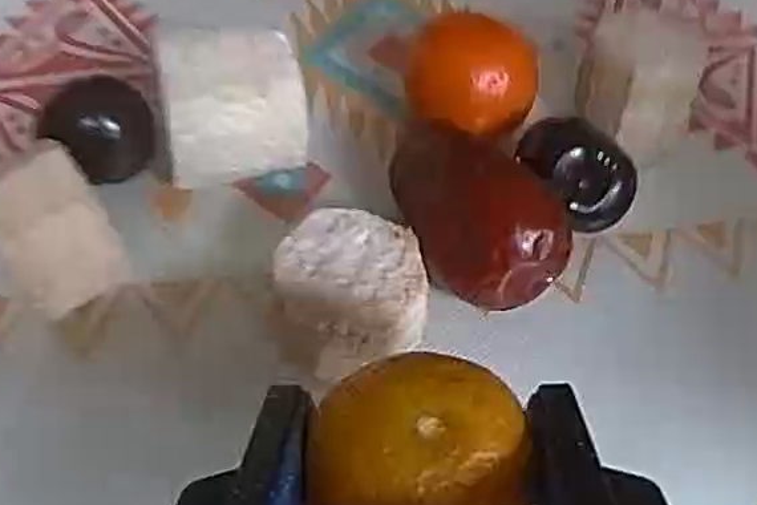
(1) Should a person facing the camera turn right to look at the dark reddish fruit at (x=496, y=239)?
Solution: no
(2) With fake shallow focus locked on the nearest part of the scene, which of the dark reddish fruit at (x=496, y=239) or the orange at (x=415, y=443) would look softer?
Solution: the dark reddish fruit
